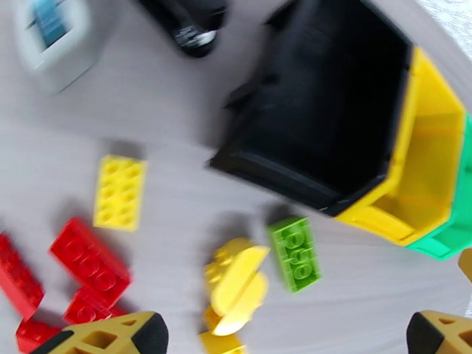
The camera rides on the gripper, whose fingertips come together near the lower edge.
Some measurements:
To be in line with the black bin near 323,128, the fingertips should slide 4.2 cm right.
Only counting the approach direction, the black bin near 323,128 is forward of the fingertip plane by 21.0 cm.
